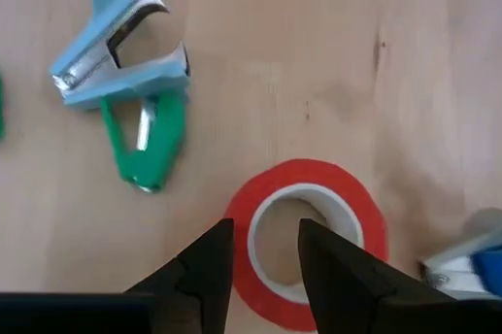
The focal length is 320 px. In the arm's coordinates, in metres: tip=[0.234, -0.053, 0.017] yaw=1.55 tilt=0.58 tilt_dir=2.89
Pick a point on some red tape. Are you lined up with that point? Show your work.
Red tape: at (309, 180)
Where the gripper would land: (258, 234)
Offset right in the picture ≈ 0.022 m
Offset up in the picture ≈ 0.022 m
Picture right, in the arm's axes = (cos(yaw), sin(yaw)) = (cos(1.55), sin(1.55)) = (0.021, 1.000)
Picture up, in the arm's axes = (-sin(yaw), cos(yaw)) = (-1.000, 0.021)
Move = offset right × picture right + offset up × picture up = 0.022 × (0.021, 1.000) + 0.022 × (-1.000, 0.021) = (-0.022, 0.022) m
New position = tip + move = (0.234, -0.053) + (-0.022, 0.022) = (0.212, -0.031) m
Distance to move = √((-0.022)² + 0.022²) = 0.031 m
Lined up (within 0.02 m)? 0.031 ≥ 0.02, so no
